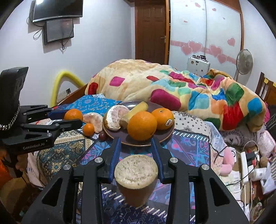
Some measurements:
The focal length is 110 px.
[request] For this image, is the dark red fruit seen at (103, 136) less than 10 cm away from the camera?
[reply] no
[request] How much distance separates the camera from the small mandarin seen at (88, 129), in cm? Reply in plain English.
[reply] Along the camera's viewing axis, the small mandarin seen at (88, 129) is 25.1 cm out.
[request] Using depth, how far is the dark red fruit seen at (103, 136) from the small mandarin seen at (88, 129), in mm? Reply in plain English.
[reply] Between the dark red fruit seen at (103, 136) and the small mandarin seen at (88, 129), the distance is 44 mm.
